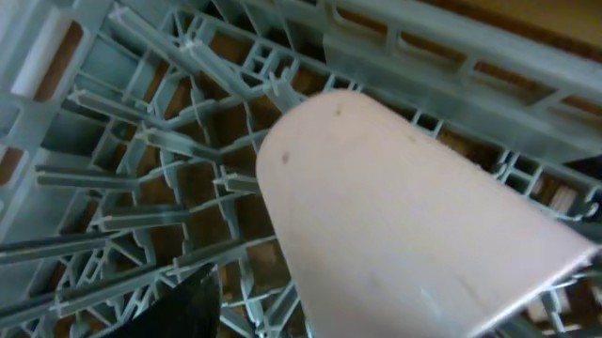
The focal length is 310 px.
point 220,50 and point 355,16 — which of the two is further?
point 220,50

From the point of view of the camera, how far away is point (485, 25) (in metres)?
0.13

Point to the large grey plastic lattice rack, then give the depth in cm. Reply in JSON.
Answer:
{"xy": [141, 169], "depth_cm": 25.2}

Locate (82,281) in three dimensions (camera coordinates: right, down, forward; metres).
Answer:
(-0.178, 0.094, 0.249)

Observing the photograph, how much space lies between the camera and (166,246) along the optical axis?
0.791ft

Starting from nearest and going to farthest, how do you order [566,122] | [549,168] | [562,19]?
[566,122]
[549,168]
[562,19]

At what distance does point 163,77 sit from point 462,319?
0.27m

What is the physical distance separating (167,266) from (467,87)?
0.24 m

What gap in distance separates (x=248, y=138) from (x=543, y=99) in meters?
0.18

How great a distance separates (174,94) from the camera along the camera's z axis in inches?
10.11

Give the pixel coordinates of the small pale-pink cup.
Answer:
(413, 207)

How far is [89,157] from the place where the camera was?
0.25m

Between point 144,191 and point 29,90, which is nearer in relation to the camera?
point 29,90

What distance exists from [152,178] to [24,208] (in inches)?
3.62

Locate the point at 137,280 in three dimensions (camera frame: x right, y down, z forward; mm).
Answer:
(-117, 82, 221)

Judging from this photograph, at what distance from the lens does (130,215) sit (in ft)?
0.58

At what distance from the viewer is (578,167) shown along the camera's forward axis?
186mm

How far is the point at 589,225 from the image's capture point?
183mm

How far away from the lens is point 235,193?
23.0 cm
